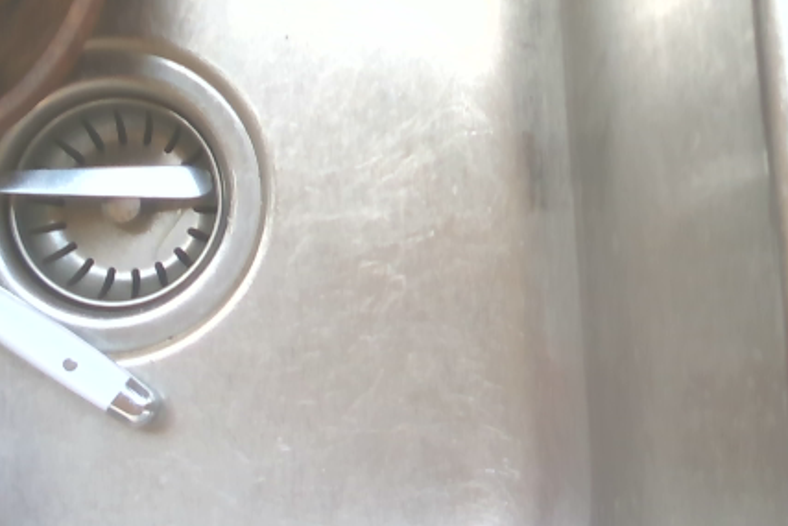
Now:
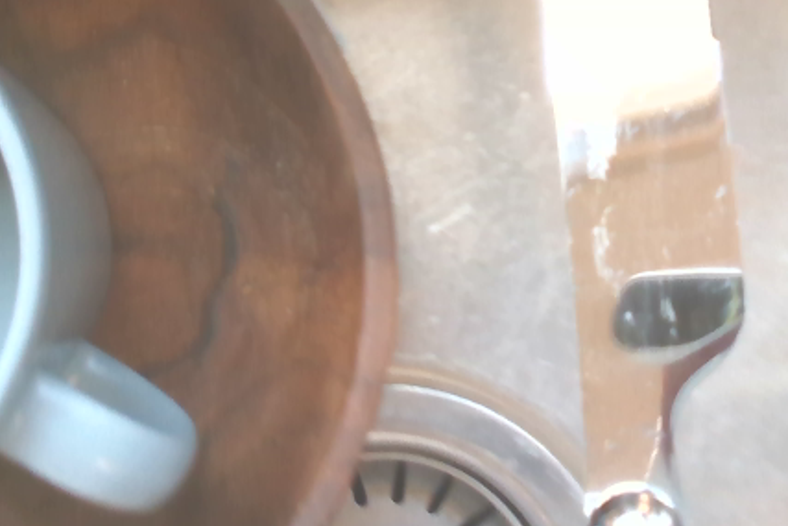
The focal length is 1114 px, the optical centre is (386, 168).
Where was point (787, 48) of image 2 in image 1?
out of view
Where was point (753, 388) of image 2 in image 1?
[351, 76]
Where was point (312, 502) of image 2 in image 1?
[41, 62]
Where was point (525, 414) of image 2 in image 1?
[211, 76]
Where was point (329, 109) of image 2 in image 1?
out of view
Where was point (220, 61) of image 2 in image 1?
out of view
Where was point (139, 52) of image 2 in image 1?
out of view
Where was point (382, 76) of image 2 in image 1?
out of view
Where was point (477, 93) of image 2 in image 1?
out of view
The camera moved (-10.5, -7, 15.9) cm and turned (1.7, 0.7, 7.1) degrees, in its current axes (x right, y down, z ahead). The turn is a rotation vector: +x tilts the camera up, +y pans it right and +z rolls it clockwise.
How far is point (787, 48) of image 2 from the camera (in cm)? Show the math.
Match in image 1: out of view, so can't triangulate
Estimated depth ~ 26.3 cm
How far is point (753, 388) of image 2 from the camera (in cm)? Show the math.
Match in image 1: (351, 76)
Lens distortion: small
Corrected for the turn = (351, 76) rotated by (-1.7, -0.7, -7.1) degrees = (328, 115)
Shift in x = 328 - 753 = -425 px
Pixels from centre = 328 - 386 = -58 px
Depth = (focal length * move right - pixels from centre * move ahead) / shift = (1114 * (-10.5) - (-58) * 15.9) / (-425) = (-11697 - (-922.2)) / (-425) = -10774.8 / (-425) = 25.4 cm
